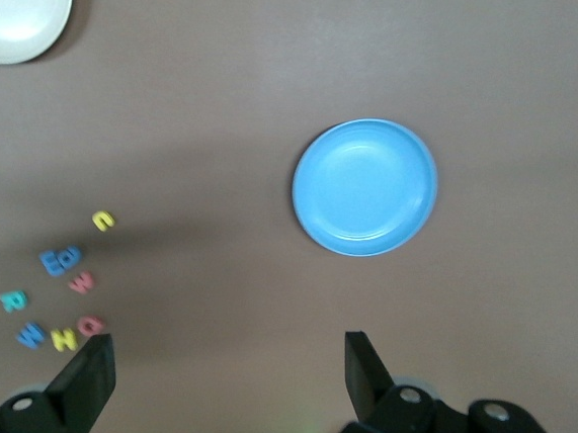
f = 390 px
Input: The light blue plate @ (365, 178): does the gripper go up or down in its camera picture to point straight at it?
Output: up
Input: Test item: indicate whether the light blue plate @ (365, 178) is located left or right of the gripper.
Output: right
